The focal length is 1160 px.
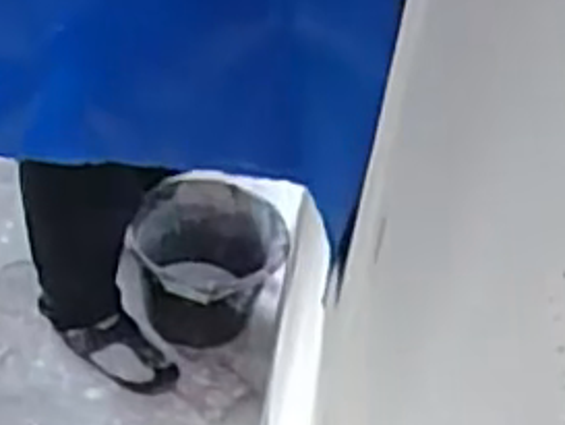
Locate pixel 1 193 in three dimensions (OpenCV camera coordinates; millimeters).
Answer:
(-505, -32, 2044)

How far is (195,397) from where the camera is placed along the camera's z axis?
6.213 feet

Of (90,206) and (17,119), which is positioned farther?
(90,206)

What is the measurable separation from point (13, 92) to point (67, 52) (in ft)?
0.22

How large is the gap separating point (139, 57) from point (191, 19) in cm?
6.0

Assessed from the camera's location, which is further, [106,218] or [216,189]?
[216,189]

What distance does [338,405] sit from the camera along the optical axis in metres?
1.03

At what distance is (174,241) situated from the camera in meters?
2.01

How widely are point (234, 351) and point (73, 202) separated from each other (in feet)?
1.25

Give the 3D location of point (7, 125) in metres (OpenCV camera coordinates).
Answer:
(-0.261, -0.082, 1.078)

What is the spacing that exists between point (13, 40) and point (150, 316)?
90.9 centimetres

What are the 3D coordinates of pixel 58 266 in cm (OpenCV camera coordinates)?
(-35.8, 8.7, 183.6)

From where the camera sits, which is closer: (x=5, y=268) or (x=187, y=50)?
(x=187, y=50)

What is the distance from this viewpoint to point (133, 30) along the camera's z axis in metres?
1.04

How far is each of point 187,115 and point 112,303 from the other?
850 mm

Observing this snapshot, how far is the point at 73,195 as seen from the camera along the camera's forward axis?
5.688ft

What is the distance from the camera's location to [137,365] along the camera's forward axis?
6.213 feet

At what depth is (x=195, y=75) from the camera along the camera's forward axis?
1063 mm

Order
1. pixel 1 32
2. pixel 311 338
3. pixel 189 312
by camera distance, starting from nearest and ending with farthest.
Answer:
1. pixel 1 32
2. pixel 311 338
3. pixel 189 312

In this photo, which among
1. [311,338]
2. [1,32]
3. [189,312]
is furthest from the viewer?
[189,312]

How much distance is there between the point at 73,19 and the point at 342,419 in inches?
16.83

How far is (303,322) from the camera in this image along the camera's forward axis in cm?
167.3

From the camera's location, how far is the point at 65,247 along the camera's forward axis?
5.947 feet
